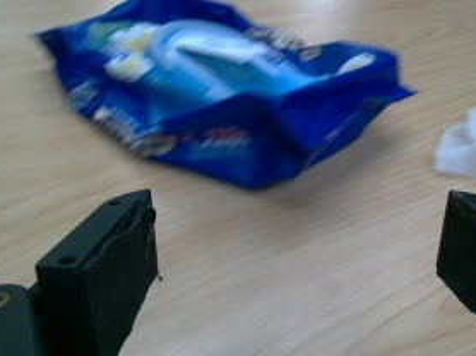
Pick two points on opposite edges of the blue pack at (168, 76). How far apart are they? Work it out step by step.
Physical span ≈ 19.6 cm
Edge pixels: (40, 40), (361, 132)
Span in pixels = √((361 − 40)² + (132 − 40)²) = 334 px
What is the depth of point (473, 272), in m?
0.087
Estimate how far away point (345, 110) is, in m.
0.184
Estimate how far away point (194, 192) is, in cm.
18.8
